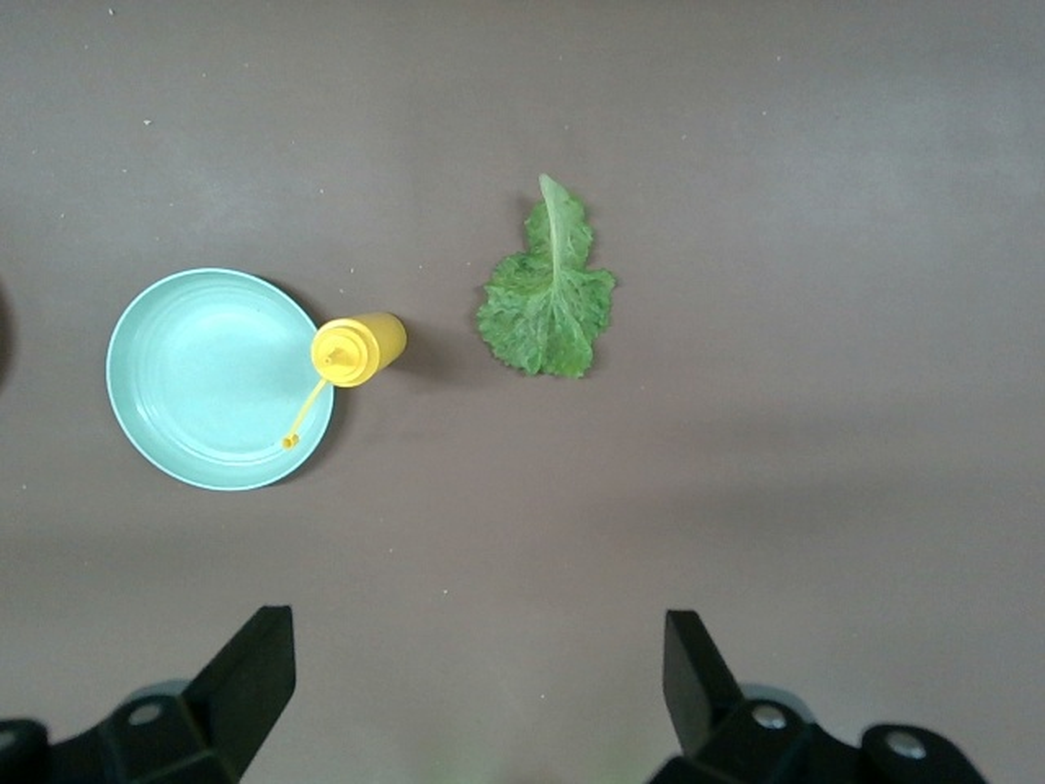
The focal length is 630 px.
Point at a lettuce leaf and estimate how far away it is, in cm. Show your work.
Position in the image: (542, 317)
Edge pixels: (516, 368), (588, 226)
Apparent size = sqrt((588 - 516)^2 + (368 - 226)^2) = 159 px
Actual size: about 14.1 cm
Distance = focal length * actual size / apparent size = 630 * 14.1 / 159 = 55.9 cm
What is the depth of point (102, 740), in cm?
10.0
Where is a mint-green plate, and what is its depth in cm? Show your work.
Position in the image: (213, 374)
Edge pixels: (219, 270), (219, 489)
Apparent size = 489 - 270 = 219 px
Actual size: about 19.7 cm
Distance = focal length * actual size / apparent size = 630 * 19.7 / 219 = 56.7 cm
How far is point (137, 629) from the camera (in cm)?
62.2
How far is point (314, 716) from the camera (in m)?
0.645
